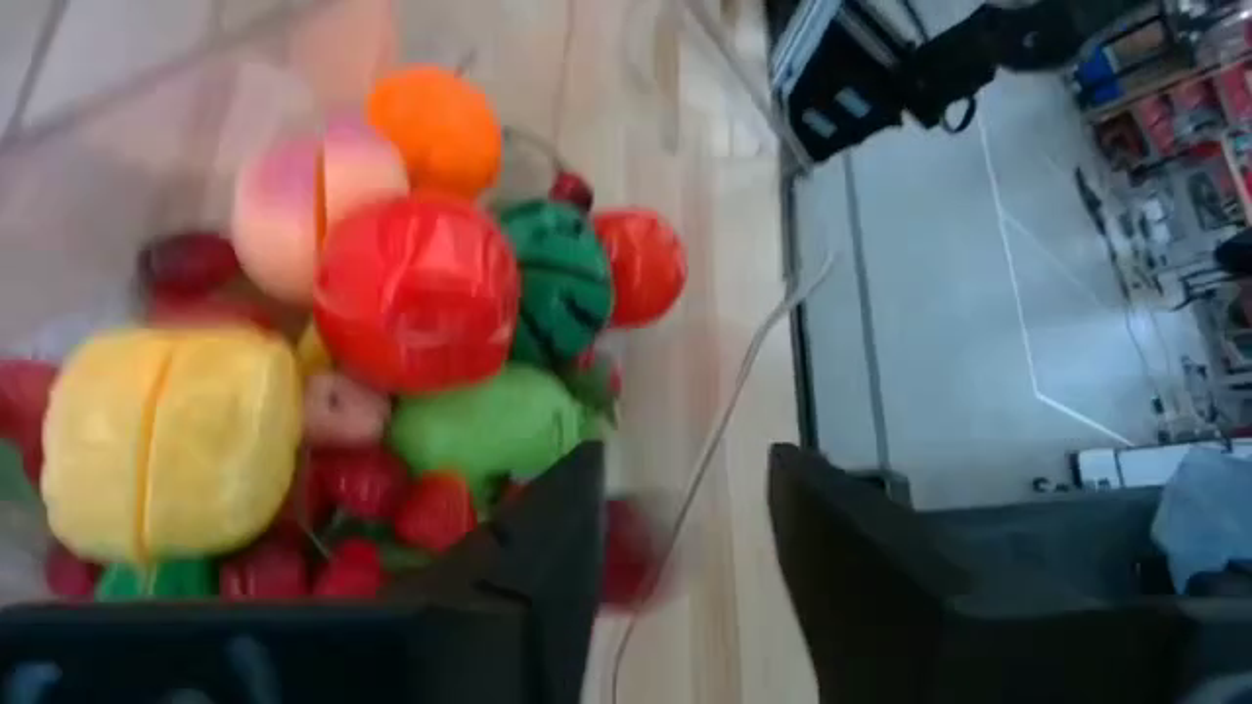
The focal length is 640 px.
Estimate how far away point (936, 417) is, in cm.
232.8
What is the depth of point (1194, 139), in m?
3.820
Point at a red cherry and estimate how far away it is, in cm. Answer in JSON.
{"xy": [188, 263], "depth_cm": 18.1}
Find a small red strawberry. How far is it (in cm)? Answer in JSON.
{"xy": [437, 517], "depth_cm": 17.8}
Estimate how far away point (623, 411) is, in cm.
30.2
